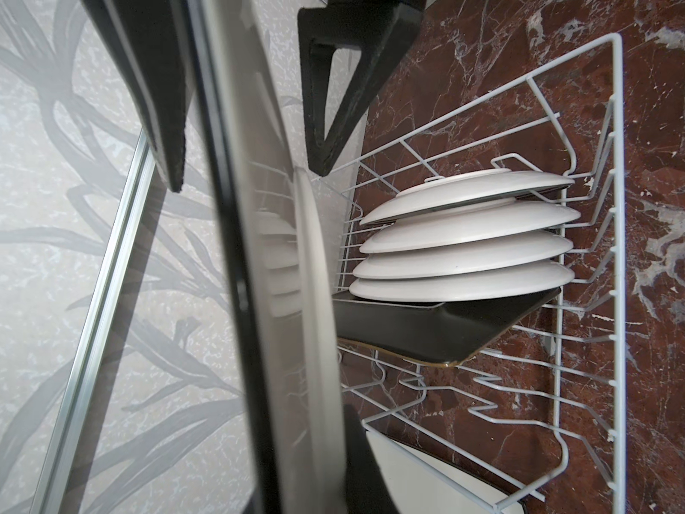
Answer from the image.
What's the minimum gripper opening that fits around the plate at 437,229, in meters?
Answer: 0.023 meters
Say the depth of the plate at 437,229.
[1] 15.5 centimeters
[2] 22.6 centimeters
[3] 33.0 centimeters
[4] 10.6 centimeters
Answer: 2
